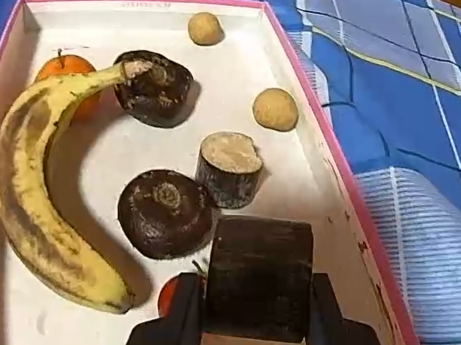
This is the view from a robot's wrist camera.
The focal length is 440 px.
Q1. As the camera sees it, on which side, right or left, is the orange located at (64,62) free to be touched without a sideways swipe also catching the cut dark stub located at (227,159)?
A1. left

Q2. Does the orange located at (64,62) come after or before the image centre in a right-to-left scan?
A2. after

